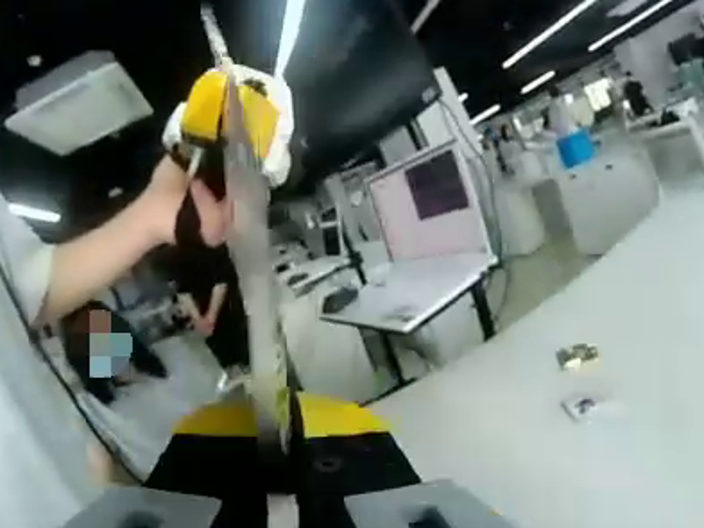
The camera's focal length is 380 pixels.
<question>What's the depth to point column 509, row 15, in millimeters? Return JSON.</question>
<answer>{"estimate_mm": 3739}</answer>
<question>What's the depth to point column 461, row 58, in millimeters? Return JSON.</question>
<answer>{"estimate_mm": 4621}</answer>
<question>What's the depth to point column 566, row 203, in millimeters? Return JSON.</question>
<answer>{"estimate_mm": 2766}</answer>
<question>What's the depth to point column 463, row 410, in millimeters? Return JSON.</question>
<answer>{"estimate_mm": 509}</answer>
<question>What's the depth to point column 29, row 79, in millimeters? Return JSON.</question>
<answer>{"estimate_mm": 1820}</answer>
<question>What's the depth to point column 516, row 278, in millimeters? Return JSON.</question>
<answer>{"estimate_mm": 3161}</answer>
